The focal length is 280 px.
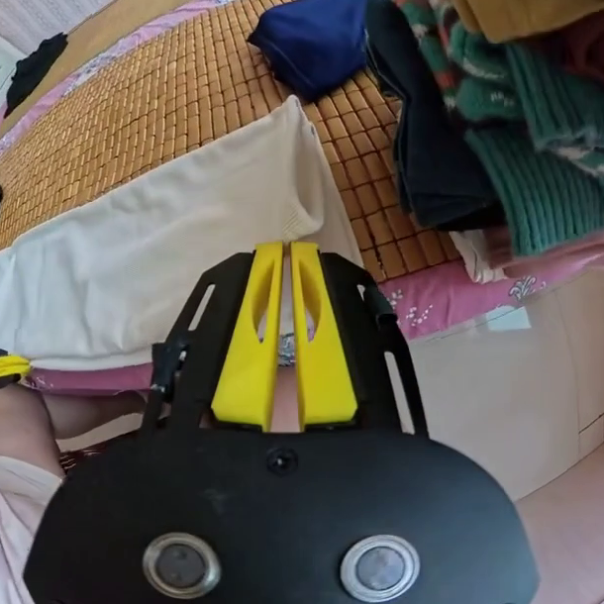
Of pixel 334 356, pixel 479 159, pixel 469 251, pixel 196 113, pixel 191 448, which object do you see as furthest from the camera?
pixel 196 113

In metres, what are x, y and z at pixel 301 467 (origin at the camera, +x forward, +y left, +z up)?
(0.050, 0.000, -0.033)

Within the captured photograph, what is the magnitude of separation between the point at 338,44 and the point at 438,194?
0.937 ft

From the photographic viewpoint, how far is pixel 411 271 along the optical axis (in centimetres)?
25.2

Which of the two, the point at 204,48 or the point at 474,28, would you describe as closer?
the point at 474,28

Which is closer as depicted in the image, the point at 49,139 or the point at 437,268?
the point at 437,268

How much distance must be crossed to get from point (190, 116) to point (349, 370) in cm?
43.2

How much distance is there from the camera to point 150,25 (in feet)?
1.402

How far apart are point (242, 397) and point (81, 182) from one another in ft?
1.781

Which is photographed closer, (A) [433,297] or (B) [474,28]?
(B) [474,28]

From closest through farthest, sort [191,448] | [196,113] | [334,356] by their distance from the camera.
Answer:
[191,448] → [334,356] → [196,113]

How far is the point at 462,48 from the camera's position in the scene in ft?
0.271

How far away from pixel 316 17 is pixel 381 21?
0.743 ft

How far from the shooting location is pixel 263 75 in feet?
1.047

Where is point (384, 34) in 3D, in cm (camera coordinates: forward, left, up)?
(13.4, -6.7, 19.1)

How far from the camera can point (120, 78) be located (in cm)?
39.5

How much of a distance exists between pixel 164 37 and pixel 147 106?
0.281m

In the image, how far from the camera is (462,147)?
0.133 metres

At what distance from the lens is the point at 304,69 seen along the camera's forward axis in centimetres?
26.8

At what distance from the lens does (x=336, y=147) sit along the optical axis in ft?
0.927

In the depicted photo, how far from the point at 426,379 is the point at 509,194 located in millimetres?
607

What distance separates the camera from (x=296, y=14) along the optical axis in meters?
0.253

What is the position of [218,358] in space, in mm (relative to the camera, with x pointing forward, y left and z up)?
(73, 22, -16)
